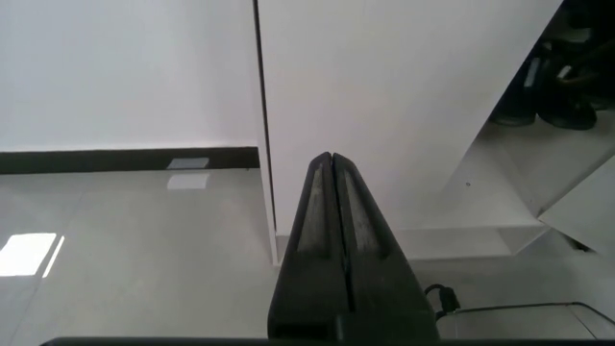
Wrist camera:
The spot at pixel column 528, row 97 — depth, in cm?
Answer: Somewhere near 31.9 cm.
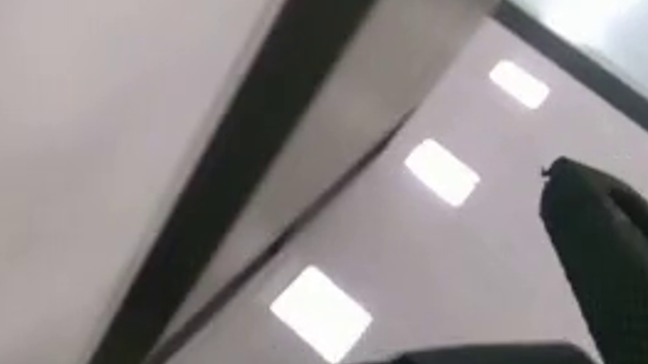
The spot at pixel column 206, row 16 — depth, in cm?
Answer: Somewhere near 28.7 cm.
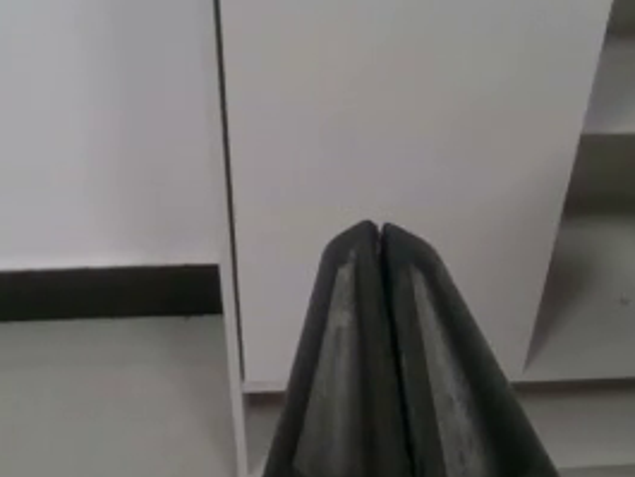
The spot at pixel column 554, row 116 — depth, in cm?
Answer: Somewhere near 38.2 cm.
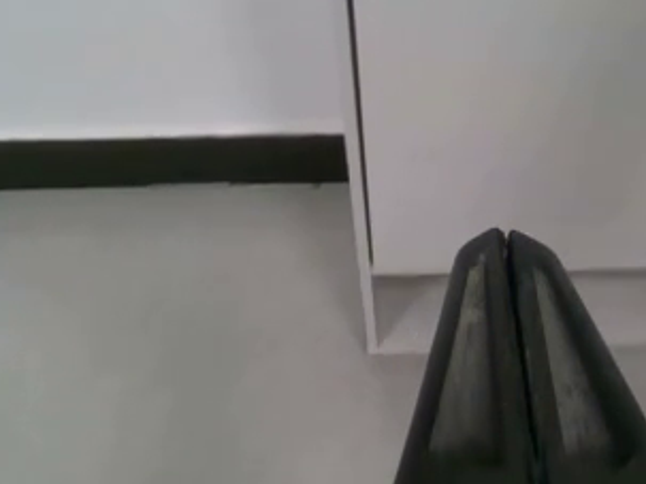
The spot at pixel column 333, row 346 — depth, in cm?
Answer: Somewhere near 50.9 cm.
